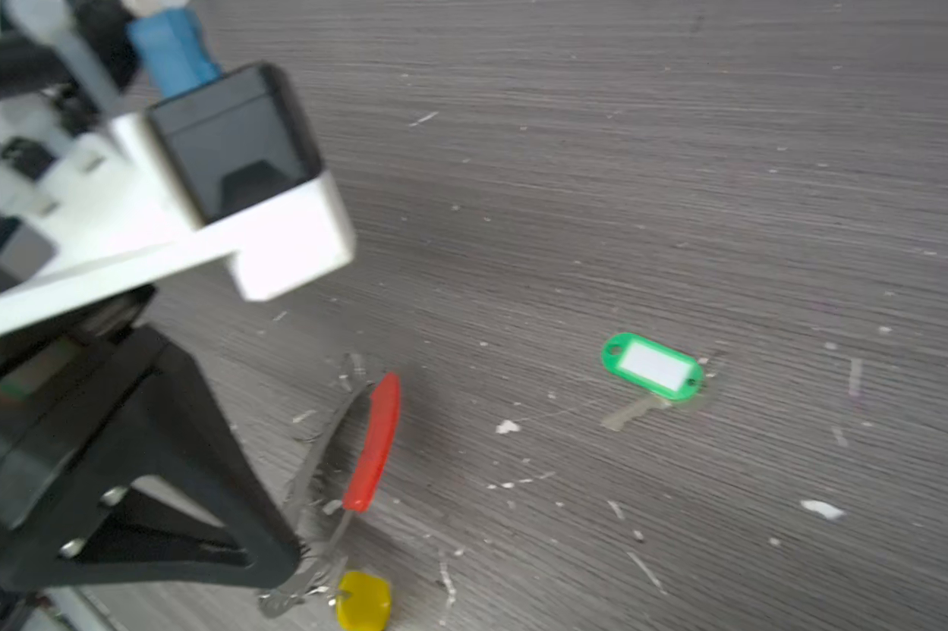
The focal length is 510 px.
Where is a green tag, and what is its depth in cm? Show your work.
Position in the image: (647, 363)
Edges: (603, 346), (699, 386)
Apparent size = √((699 - 603)² + (386 - 346)²) = 104 px
Physical size ≈ 4.9 cm
Distance from the camera = focal length × physical size / apparent size = 510 × 4.9 / 104 = 24.0 cm
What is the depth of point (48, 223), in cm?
12.6
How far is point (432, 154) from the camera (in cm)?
36.5
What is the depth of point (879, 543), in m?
0.195
